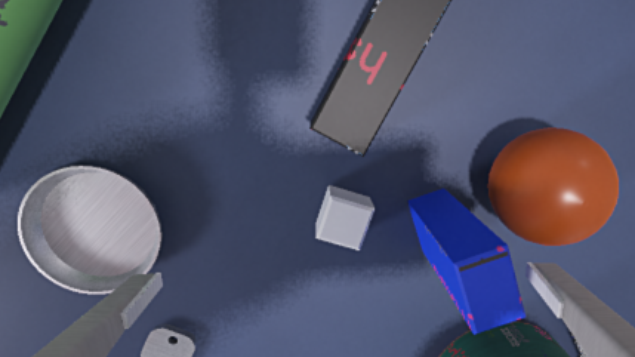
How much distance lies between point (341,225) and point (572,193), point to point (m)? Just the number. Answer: 0.08
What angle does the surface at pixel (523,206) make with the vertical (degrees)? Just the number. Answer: 38
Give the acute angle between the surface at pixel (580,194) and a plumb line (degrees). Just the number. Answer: 81
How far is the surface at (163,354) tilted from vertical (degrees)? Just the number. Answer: 90
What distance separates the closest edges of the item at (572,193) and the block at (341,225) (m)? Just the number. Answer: 0.04
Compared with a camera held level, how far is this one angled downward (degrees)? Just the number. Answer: 76
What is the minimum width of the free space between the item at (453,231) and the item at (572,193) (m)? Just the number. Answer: 0.01
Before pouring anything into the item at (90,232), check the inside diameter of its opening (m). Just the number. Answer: 0.05
